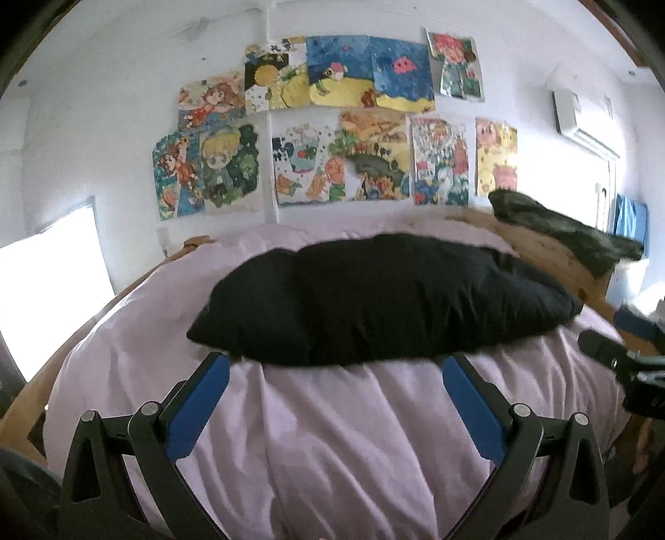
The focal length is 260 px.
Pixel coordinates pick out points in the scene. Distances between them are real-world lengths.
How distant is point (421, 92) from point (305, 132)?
0.51m

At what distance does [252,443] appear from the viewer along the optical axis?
183 millimetres

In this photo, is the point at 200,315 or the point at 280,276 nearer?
the point at 200,315

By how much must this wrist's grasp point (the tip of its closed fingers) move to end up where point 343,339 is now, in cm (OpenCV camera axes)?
(1.1, 2.3, 10.9)

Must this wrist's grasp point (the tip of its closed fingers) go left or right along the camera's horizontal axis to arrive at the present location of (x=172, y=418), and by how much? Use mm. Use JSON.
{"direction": "left", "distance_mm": 51}

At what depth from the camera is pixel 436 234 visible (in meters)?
0.76

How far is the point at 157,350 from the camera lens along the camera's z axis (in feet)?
0.88

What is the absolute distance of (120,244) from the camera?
37.20 inches

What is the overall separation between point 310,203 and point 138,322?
758 millimetres

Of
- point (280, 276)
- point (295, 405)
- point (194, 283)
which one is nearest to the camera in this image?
point (295, 405)

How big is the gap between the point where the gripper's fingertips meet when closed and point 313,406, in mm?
120

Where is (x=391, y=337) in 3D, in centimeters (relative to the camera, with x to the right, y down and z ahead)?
(5.9, 5.7, 24.4)

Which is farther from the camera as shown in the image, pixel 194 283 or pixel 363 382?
pixel 194 283

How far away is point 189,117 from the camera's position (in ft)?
2.48

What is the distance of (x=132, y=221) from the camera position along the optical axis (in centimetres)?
90.8

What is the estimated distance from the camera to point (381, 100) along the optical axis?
0.78 meters

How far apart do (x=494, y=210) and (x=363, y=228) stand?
1.597 feet

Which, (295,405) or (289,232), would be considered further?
(289,232)

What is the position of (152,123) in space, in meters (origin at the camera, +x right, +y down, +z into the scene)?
(-0.792, -0.688, 0.740)

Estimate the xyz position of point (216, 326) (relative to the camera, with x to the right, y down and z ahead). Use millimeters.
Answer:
(-117, 46, 232)

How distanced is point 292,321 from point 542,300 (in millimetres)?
312

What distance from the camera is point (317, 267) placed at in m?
0.31

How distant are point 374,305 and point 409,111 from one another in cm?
92.2

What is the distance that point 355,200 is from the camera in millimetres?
949

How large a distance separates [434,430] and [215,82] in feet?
3.98

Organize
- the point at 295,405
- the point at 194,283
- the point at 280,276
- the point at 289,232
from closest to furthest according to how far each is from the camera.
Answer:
the point at 295,405 < the point at 280,276 < the point at 194,283 < the point at 289,232

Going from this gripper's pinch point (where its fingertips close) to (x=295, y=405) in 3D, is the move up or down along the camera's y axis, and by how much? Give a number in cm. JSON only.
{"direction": "down", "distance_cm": 8.3}
